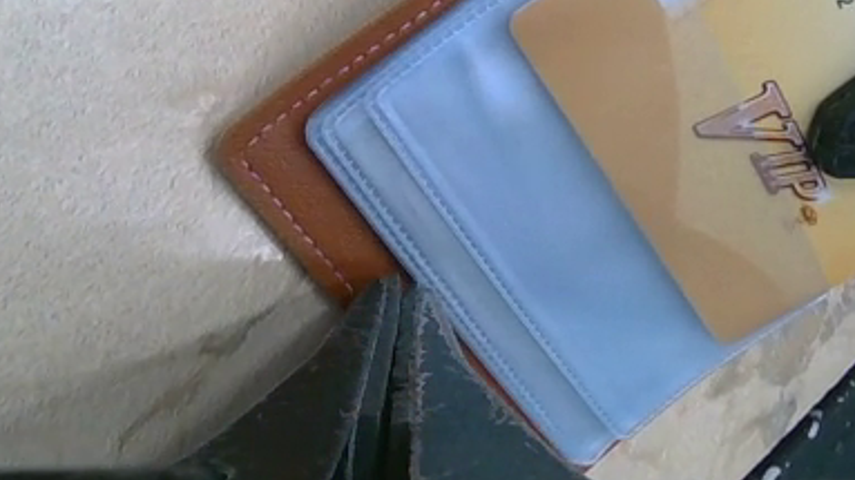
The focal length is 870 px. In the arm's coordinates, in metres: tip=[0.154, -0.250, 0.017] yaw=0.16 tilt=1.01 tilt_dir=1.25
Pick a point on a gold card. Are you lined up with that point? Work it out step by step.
Gold card: pixel (693, 48)
Going straight down, the gripper lands at: (379, 300)
Error right in the picture ≈ 0.031 m
Error up in the picture ≈ 0.043 m
Picture right, in the arm's axes = (cos(yaw), sin(yaw)) = (cos(0.16), sin(0.16)) = (0.987, 0.159)
Picture up, in the arm's axes = (-sin(yaw), cos(yaw)) = (-0.159, 0.987)
Move = error right · picture right + error up · picture up = 0.031 · (0.987, 0.159) + 0.043 · (-0.159, 0.987) = (0.024, 0.047) m
New position = tip + move = (0.154, -0.250) + (0.024, 0.047) = (0.178, -0.203) m
Distance to move = √(0.024² + 0.047²) = 0.053 m
Lined up (within 0.02 m)? 0.053 ≥ 0.02, so no
